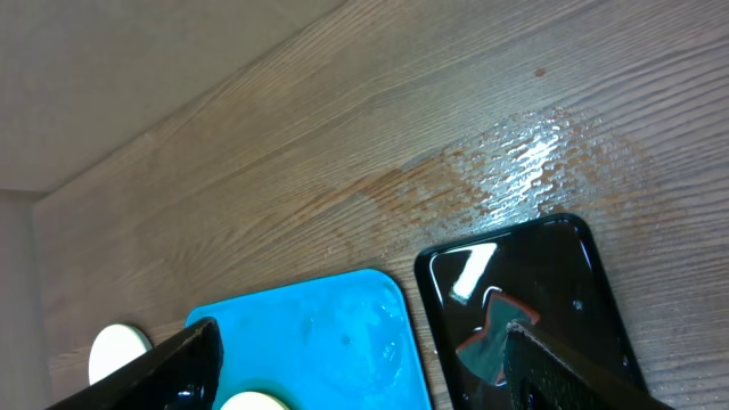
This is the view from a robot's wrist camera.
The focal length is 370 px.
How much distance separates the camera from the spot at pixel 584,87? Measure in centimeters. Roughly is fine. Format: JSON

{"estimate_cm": 40}

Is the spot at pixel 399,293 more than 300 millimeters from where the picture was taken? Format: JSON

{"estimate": true}

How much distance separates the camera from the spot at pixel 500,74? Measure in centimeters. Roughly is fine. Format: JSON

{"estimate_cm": 44}

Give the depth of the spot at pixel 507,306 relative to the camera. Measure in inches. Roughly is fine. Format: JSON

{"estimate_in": 16}

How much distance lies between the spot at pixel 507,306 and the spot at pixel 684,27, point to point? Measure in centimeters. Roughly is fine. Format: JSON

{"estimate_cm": 33}

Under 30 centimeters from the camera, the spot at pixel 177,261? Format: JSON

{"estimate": false}

